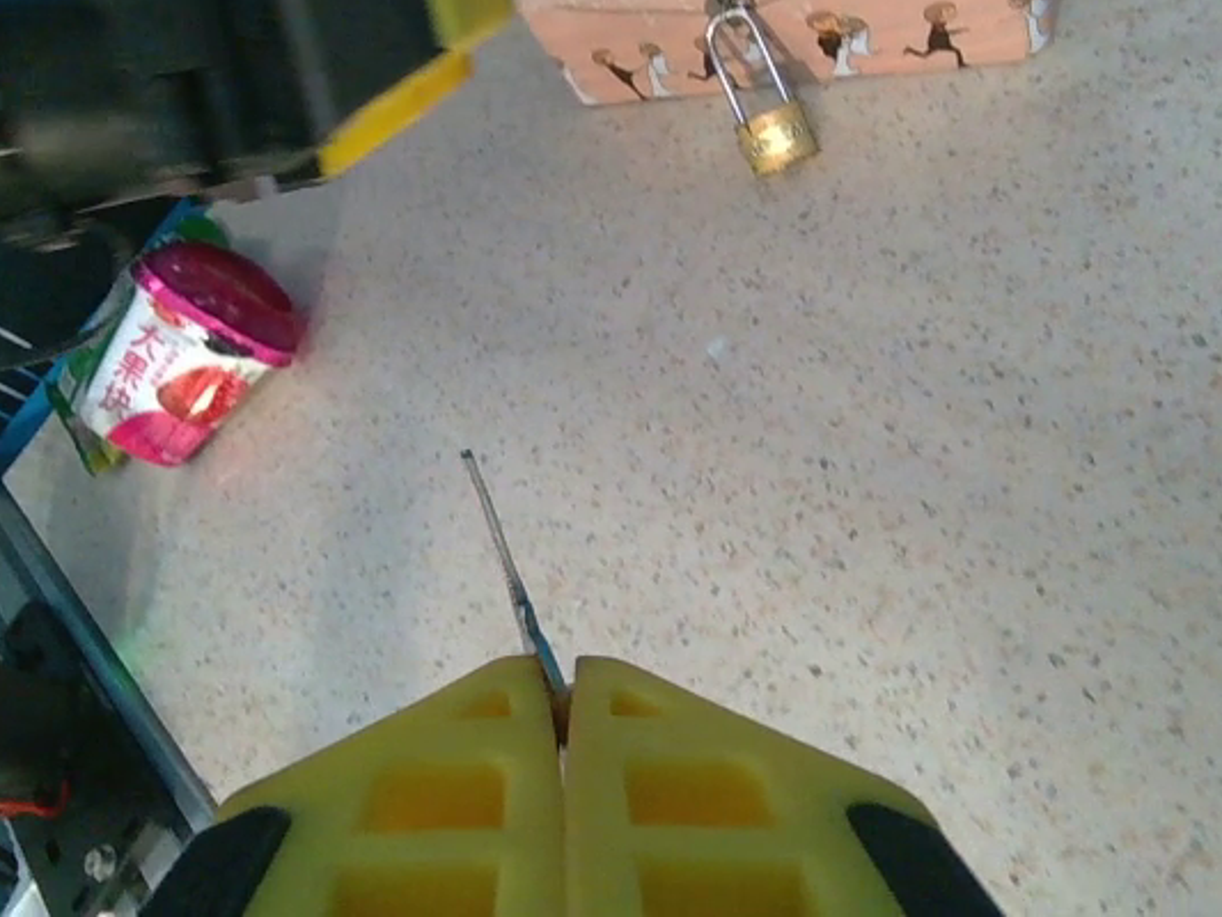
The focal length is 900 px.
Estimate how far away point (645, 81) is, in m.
0.463
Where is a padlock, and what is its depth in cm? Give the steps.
Position in the image: (773, 138)
Edges: (722, 9), (787, 165)
Apparent size = √((787 − 722)² + (165 − 9)²) = 169 px
Actual size ≈ 7.4 cm
Distance from the camera = focal length × actual size ÷ apparent size = 900 × 7.4 ÷ 169 = 39.4 cm
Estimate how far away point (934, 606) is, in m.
0.286
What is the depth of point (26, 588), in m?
0.551
